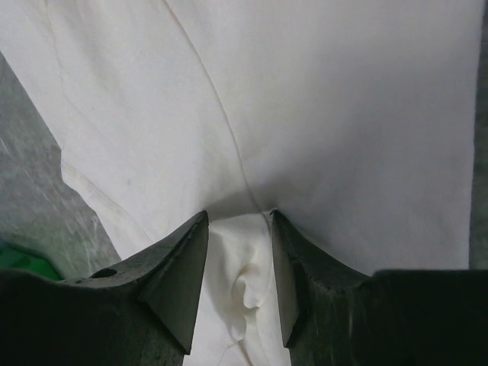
Q1. Where does the cloth at (324,110) sit, left or right, with respect to the gripper? Answer in a sentence.
A1. With the gripper as reference, the cloth at (324,110) sits to the right.

Q2. Along the line the hand is pointing, how far ahead of the fingertips does the cloth at (324,110) lie? I need it in mm. No need to be exact. Answer in a sentence.
A2. The fingertips would draw even with the cloth at (324,110) after a forward move of 13mm.

